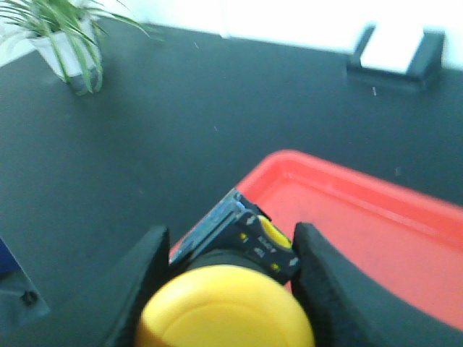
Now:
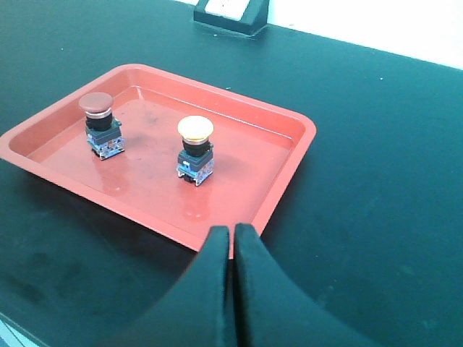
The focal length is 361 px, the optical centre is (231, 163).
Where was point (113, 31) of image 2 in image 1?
[262, 100]
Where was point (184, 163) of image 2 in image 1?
hidden
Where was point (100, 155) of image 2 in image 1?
hidden
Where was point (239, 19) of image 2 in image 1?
[404, 71]
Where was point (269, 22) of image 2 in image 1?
[444, 64]
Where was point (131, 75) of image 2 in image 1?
[283, 165]
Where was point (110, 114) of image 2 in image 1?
hidden
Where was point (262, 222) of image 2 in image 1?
out of view
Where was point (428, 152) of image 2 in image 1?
out of view
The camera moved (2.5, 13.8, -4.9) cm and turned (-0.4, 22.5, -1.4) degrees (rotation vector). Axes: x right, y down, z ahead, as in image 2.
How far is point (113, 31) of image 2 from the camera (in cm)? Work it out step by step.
Match in image 1: (262, 100)
Lens distortion: small
Without the rotation = (262, 100) rotated by (0.4, -22.5, 1.4) degrees = (118, 94)
Shift in y = 94 - 31 = 63 px
Pixels from centre = 94 - 163 = -69 px
Depth = (focal length × move down - pixels from centre × move ahead) / shift = (361 × 13.8 - (-69) × (-4.9)) / 63 = (4981.8 - 338.1) / 63 = 4643.7 / 63 = 73.7 cm
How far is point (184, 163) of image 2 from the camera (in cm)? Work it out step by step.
Match in image 1: hidden, so can't triangulate
Estimated depth ≈ 40.9 cm
